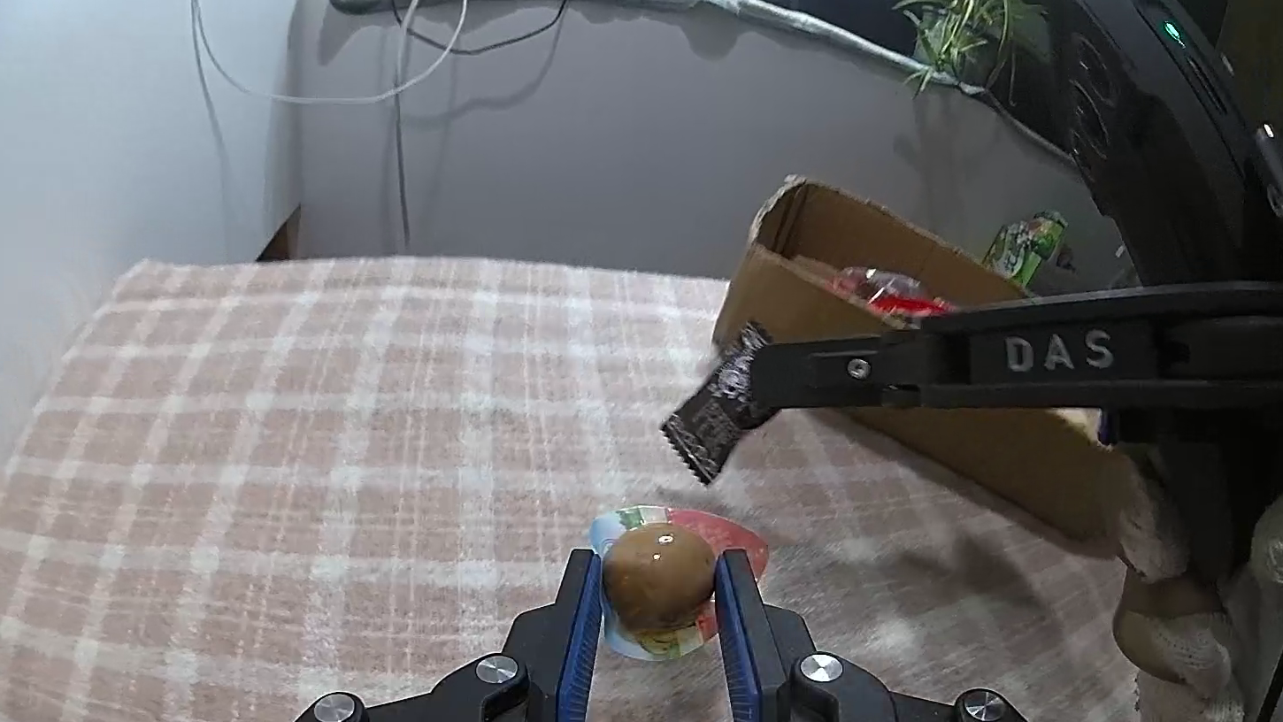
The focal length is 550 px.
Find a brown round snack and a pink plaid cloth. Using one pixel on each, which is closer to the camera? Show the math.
Brown round snack: at (656, 565), depth ≈ 11.4 cm
Pink plaid cloth: at (278, 486), depth ≈ 16.0 cm
Depths: 11.4 < 16.0
Answer: brown round snack
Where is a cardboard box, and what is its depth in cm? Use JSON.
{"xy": [1040, 457], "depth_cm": 22.1}
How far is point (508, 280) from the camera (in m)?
0.278
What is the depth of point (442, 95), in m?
0.516
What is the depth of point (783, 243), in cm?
36.3
